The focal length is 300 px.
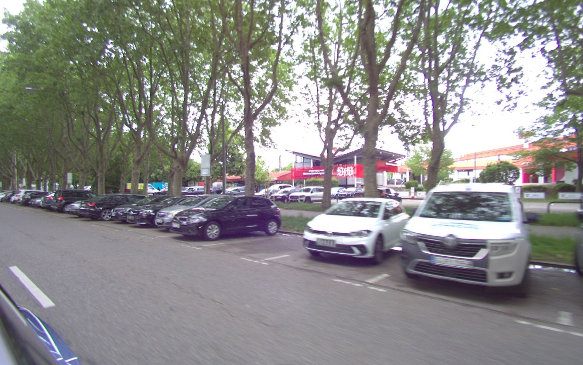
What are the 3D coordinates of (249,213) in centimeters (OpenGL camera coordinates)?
(-129, -109, -1045)

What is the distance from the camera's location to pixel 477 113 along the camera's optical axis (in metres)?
21.5

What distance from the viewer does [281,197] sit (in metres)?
26.7

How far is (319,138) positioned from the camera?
19.8m

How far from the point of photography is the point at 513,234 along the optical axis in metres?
4.21

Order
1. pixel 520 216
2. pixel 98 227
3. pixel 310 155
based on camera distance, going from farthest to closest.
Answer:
1. pixel 310 155
2. pixel 98 227
3. pixel 520 216

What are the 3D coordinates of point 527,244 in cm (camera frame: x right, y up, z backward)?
(337, -86, -424)

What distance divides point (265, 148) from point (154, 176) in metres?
60.6

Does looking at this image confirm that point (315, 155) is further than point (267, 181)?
Yes

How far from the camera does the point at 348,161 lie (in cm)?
4756

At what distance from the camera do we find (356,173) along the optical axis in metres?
44.3

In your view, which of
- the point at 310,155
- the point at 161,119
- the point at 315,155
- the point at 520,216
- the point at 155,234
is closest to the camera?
the point at 520,216

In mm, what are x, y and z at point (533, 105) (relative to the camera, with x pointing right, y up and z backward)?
(22871, 6806, -28055)

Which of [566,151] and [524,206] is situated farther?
[566,151]

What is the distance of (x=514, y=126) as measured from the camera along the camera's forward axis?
31.1 metres

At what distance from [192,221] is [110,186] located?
47277mm

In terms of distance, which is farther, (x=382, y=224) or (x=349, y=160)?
(x=349, y=160)

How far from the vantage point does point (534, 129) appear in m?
27.4

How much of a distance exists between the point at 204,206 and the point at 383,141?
14543 millimetres

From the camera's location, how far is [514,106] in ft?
67.4

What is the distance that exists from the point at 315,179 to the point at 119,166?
103 ft

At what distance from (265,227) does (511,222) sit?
7680mm

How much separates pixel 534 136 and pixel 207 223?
108 feet
